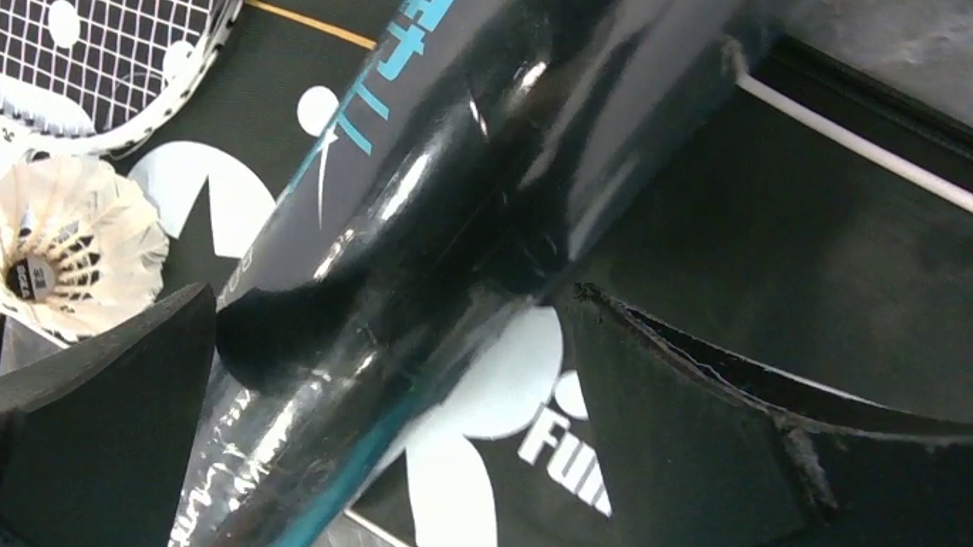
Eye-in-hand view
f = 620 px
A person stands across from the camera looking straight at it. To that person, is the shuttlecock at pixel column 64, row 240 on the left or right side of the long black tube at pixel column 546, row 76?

right

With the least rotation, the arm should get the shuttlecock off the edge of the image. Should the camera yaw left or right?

right

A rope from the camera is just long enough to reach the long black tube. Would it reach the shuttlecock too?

no

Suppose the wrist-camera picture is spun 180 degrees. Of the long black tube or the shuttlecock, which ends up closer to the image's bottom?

the long black tube

